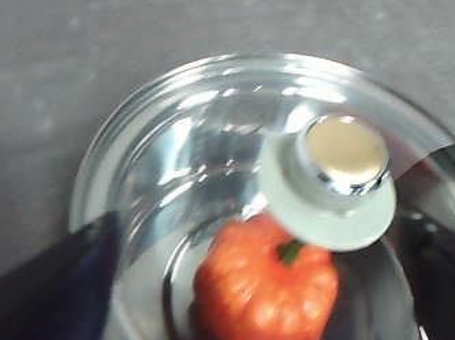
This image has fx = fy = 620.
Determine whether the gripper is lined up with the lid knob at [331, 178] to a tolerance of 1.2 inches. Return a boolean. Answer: False
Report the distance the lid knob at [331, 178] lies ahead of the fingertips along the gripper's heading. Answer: 5.2 inches
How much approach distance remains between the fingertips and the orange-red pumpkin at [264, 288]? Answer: 6.3 inches
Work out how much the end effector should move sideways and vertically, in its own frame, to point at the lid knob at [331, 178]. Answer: 1.2 inches right, 2.2 inches down
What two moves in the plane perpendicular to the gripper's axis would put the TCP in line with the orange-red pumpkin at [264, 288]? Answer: 0.1 inches right, 5.4 inches down
